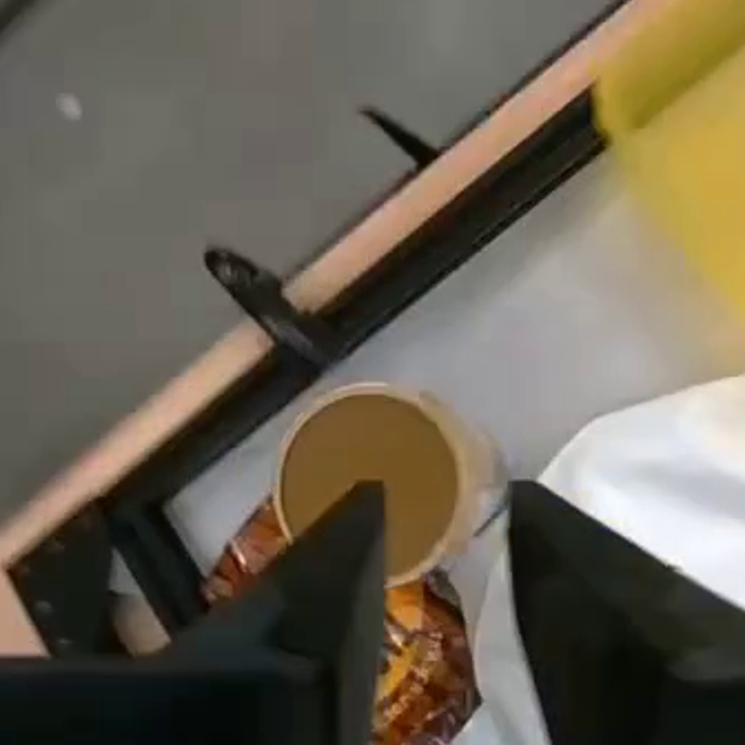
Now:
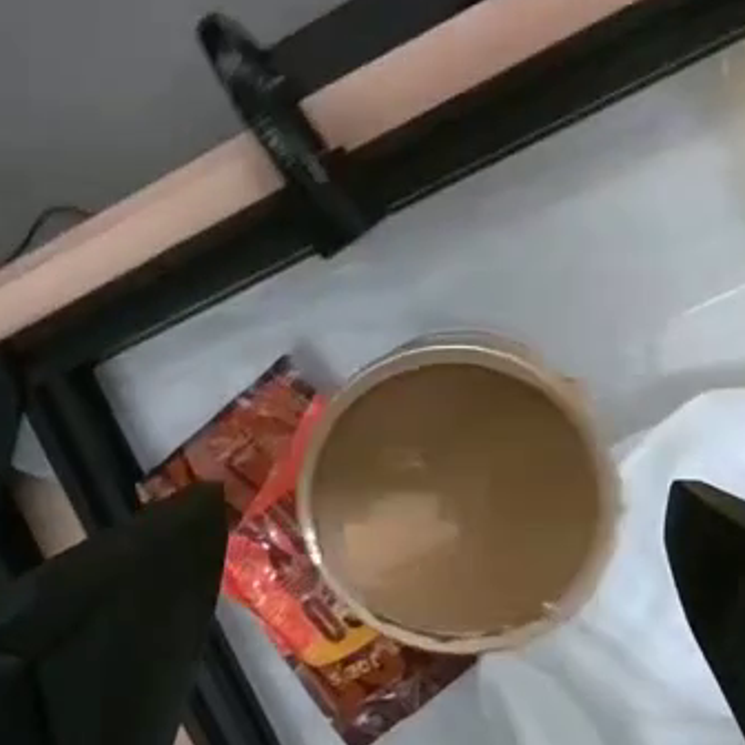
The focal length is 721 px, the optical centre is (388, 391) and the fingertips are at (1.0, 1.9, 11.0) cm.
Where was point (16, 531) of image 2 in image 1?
[113, 642]
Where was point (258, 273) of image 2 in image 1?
[265, 413]
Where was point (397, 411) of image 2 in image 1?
[323, 440]
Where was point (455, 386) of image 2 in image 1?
[363, 414]
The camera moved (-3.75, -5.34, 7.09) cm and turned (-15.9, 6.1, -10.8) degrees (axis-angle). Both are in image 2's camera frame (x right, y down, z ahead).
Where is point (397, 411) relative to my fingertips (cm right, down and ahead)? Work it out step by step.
Match in image 1: (323, 440)
Lens distortion: small
With the camera's turn undone = (323, 440) rotated by (15.9, -6.1, 10.8) degrees = (253, 217)
Disparity in y = 217 - 411 = -194 px
Pixels from centre = 217 - 391 = -174 px
Depth = (focal length · move down - pixels from centre · move ahead) / disparity = (721 · (-5.34) - (-174) · 7.09) / (-194) = (-3850.14 - (-1233.66)) / (-194) = -2616.48 / (-194) = 13.5 cm
Right of the camera = (x - centre x) · depth / focal length = (397 - 388) · 13.5 / 721 = 0.2 cm
Down from the camera = (y - centre y) · depth / focal length = (411 - 391) · 13.5 / 721 = 0.4 cm
Offset = (right, down, depth) - fingertips = (0.2, 0.4, 13.5) - (1.0, 1.9, 11.0) = (-0.8, -1.5, 2.5) cm
Between the fingers? no
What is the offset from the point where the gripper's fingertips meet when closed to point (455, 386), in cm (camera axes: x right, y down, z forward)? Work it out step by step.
Match in image 1: (363, 414)
Lens distortion: small
With the camera's turn undone = (363, 414) rotated by (15.9, -6.1, 10.8) degrees = (299, 198)
Disparity in y = 198 - 386 = -188 px
Pixels from centre = 198 - 391 = -193 px
Depth = (focal length · move down - pixels from centre · move ahead) / disparity = (721 · (-5.34) - (-193) · 7.09) / (-188) = (-3850.14 - (-1368.37)) / (-188) = -2481.77 / (-188) = 13.2 cm
Right of the camera = (x - centre x) · depth / focal length = (455 - 388) · 13.2 / 721 = 1.2 cm
Down from the camera = (y - centre y) · depth / focal length = (386 - 391) · 13.2 / 721 = -0.1 cm
Offset = (right, down, depth) - fingertips = (1.2, -0.1, 13.2) - (1.0, 1.9, 11.0) = (0.2, -2.0, 2.2) cm
Between the fingers? no
